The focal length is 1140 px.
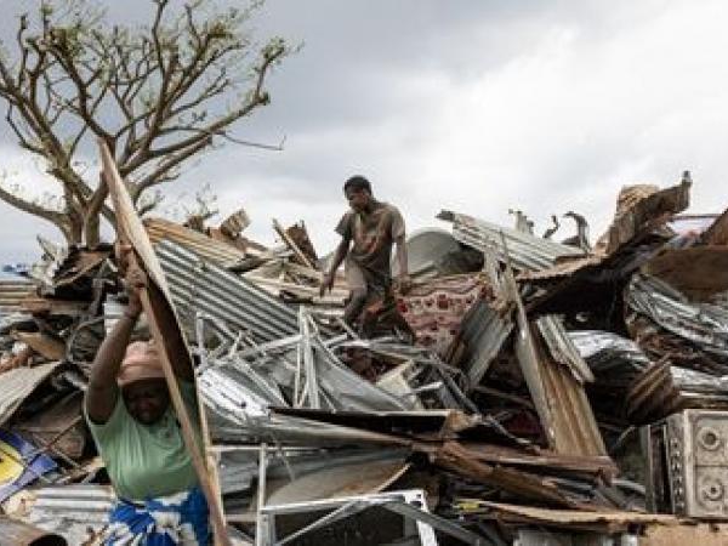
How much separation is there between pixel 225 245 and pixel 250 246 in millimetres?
1209

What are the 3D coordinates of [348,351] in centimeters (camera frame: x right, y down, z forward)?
(-10, 52, 756)

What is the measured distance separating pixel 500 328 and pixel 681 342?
1730mm

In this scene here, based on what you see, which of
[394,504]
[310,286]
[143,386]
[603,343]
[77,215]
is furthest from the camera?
[77,215]

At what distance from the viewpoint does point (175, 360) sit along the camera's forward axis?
3.04m

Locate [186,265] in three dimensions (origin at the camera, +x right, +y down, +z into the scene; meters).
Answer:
(-1.28, -0.06, 8.19)

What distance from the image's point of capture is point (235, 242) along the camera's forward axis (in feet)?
37.8

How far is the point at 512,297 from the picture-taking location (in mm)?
6815

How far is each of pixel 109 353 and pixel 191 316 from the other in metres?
4.79

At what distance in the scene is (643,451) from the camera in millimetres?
6020

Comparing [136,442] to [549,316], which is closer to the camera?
[136,442]

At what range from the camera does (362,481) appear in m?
5.40

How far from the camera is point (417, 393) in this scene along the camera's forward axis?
22.5ft

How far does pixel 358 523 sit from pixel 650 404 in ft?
7.62

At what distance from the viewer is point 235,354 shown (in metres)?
7.28

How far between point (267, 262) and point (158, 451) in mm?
6738

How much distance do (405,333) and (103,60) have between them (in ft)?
44.7

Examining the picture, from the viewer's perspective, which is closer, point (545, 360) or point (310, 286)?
point (545, 360)

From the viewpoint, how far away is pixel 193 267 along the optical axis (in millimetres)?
8207

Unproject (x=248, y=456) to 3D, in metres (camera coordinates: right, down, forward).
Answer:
(-0.60, 0.95, 5.88)

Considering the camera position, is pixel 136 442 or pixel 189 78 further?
pixel 189 78

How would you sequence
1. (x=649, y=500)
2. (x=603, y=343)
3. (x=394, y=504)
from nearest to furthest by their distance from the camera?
(x=394, y=504) → (x=649, y=500) → (x=603, y=343)

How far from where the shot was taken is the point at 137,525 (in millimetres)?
3238
